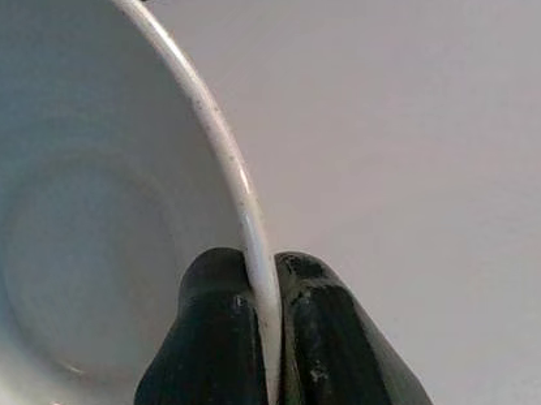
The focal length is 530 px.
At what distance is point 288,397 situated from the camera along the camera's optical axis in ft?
0.23

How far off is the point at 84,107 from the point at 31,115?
1.8cm

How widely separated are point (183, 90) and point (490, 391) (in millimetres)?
190

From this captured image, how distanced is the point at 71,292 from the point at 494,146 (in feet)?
0.84

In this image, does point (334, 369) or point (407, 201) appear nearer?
point (334, 369)

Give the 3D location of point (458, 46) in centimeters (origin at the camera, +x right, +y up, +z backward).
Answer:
(13.4, 11.2, -40.2)

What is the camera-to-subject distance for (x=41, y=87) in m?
0.12

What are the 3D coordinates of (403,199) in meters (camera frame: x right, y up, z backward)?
(0.072, 0.001, -0.299)

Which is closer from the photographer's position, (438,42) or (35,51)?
(35,51)

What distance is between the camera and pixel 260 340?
70mm

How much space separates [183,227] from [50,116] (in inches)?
1.74

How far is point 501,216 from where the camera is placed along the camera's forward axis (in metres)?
0.27

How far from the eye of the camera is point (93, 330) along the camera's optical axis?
14.1 cm

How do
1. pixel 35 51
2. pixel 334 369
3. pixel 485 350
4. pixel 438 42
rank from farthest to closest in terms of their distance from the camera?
pixel 438 42
pixel 485 350
pixel 35 51
pixel 334 369

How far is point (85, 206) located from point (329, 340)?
88 millimetres

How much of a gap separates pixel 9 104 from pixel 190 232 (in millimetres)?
58

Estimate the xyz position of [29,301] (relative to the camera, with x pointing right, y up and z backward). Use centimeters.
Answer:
(-7.0, -2.9, -14.6)

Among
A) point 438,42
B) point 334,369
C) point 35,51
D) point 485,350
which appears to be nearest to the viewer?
point 334,369

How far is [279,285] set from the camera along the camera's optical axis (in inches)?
3.09

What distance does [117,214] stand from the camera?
0.427 ft

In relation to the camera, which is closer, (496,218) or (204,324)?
(204,324)

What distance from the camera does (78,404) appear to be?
14.4cm

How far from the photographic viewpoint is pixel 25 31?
10.9cm
